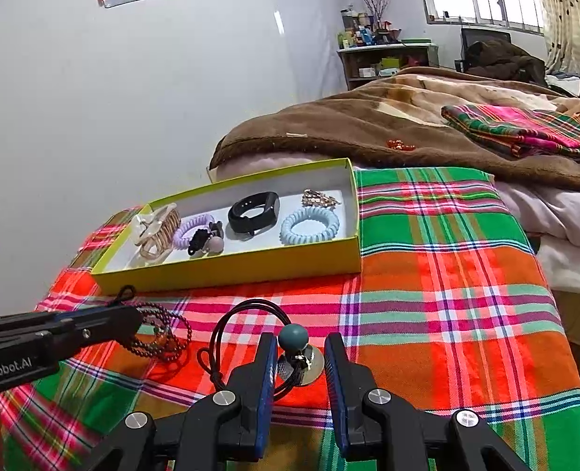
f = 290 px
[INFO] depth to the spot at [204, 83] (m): 1.134
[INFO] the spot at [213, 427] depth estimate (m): 0.059
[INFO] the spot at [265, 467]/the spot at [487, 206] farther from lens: spot at [487, 206]
